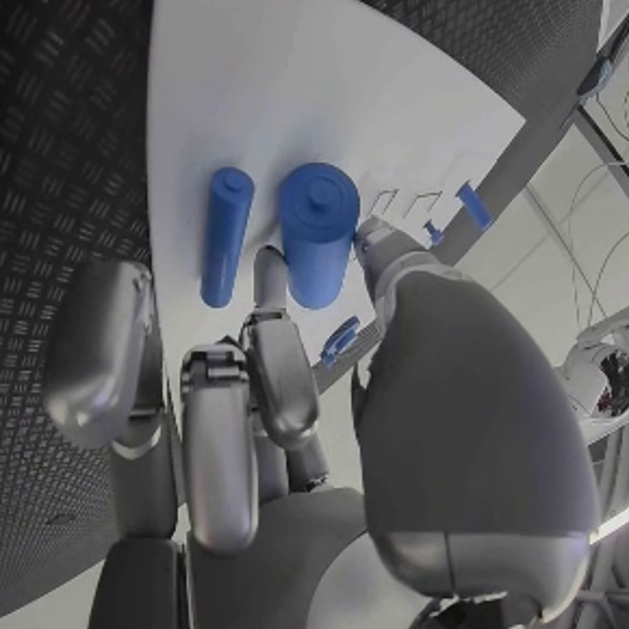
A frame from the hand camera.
Give me a length estimate for the slimmer blue pin. Reply in plain English.
The actual length of the slimmer blue pin is close to 4.7 cm.

